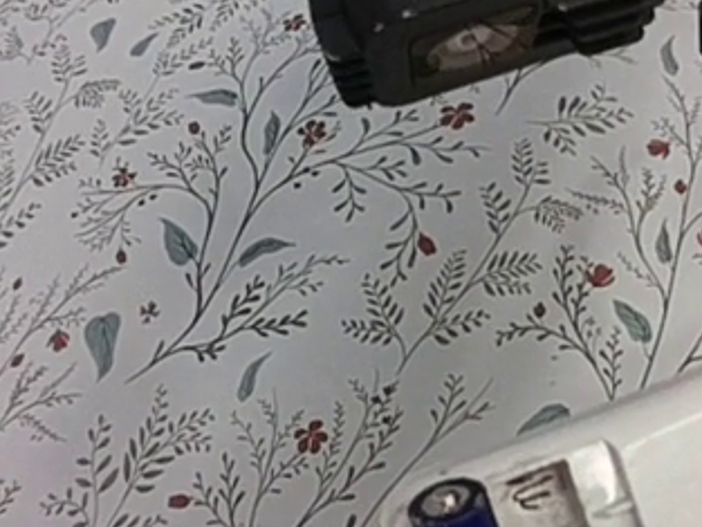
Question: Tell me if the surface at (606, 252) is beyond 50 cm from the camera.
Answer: No.

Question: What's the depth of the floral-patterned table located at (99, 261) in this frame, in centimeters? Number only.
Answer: 37.6

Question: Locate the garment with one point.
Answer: No garment in this image.

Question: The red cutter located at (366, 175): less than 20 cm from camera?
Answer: Not visible.

